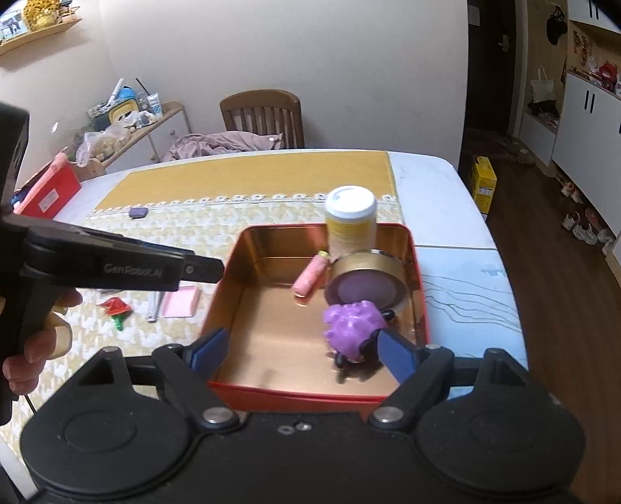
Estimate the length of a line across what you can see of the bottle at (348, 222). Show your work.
Actual size ≈ 4.3 cm
Opposite edges: (326, 223), (376, 222)
Apparent size = √((376 − 326)² + (223 − 222)²) = 50 px
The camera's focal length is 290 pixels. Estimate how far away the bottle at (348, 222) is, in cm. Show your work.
Distance = focal length × actual size ÷ apparent size = 290 × 4.3 ÷ 50 = 24.9 cm
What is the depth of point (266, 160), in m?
0.571
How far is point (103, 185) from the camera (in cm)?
68.1
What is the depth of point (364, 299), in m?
0.251
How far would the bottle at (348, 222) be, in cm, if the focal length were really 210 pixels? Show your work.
Distance = focal length × actual size ÷ apparent size = 210 × 4.3 ÷ 50 = 18.1 cm
